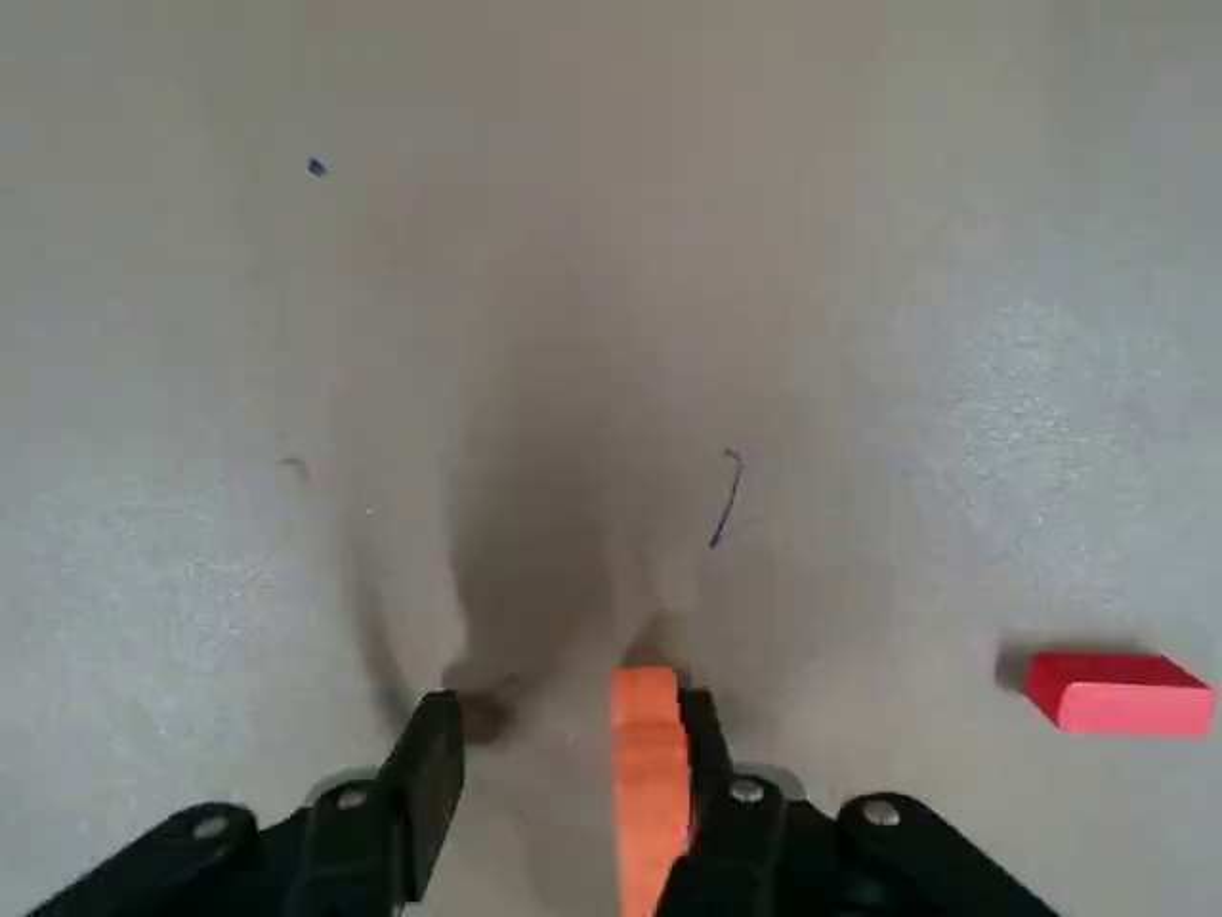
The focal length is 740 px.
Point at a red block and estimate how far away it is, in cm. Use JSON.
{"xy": [1093, 692], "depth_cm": 14.8}
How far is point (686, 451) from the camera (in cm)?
14.5
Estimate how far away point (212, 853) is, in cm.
9.6
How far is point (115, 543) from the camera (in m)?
0.148
